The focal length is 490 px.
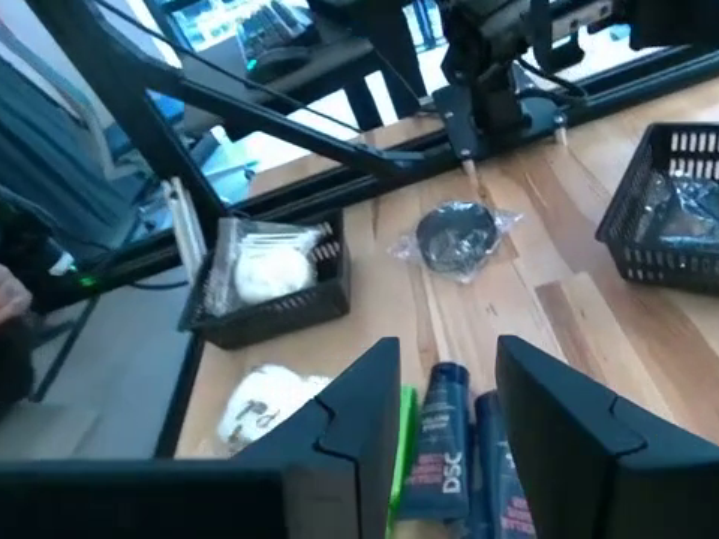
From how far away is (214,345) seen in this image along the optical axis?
0.46 meters

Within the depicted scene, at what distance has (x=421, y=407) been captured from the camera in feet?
1.12

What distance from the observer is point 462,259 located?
0.43 metres

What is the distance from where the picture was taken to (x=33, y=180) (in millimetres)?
2533

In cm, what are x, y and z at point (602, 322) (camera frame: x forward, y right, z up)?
(33.3, 17.6, -3.8)

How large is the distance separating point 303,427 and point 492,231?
403 millimetres

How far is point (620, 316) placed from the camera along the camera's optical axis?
0.33 meters

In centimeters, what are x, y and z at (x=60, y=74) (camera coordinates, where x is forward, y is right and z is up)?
(259.7, -149.7, 98.6)

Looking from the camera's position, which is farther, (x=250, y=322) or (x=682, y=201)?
(x=250, y=322)

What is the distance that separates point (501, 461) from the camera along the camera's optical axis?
26.2 cm

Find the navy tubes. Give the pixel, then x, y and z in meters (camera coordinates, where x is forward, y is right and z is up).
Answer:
[447,443], at (0.286, 0.053, -0.104)

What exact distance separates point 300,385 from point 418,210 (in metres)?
0.24

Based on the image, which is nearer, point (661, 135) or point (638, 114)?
point (661, 135)

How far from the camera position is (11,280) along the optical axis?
1.978 ft

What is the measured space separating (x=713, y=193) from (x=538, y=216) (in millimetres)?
142

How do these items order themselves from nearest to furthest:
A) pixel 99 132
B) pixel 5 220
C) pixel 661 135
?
1. pixel 661 135
2. pixel 5 220
3. pixel 99 132

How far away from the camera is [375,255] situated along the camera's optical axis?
495mm

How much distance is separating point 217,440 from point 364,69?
27.34 inches
